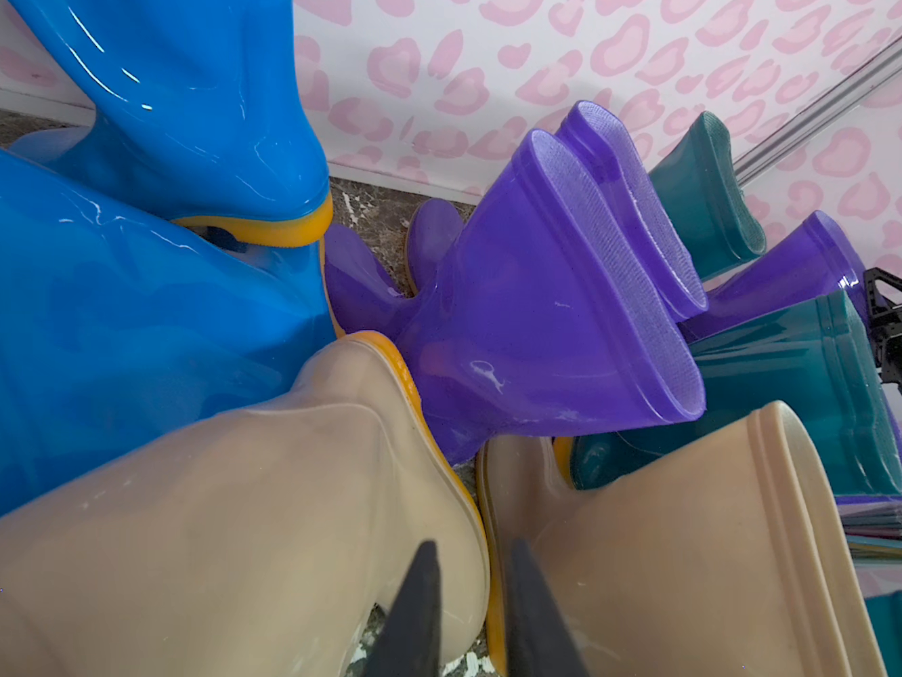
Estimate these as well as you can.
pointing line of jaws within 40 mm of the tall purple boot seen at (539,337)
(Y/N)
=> N.
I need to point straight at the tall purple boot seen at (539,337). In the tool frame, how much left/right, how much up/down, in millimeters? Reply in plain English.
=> You'd move 39 mm to the right and 48 mm down.
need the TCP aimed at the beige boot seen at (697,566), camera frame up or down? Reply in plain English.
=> Down, as the camera sees it.
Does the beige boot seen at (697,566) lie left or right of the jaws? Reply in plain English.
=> Right!
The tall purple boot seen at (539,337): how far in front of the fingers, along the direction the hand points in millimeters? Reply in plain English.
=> 167 mm ahead.
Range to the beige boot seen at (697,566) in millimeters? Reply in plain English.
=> 259 mm from the camera.
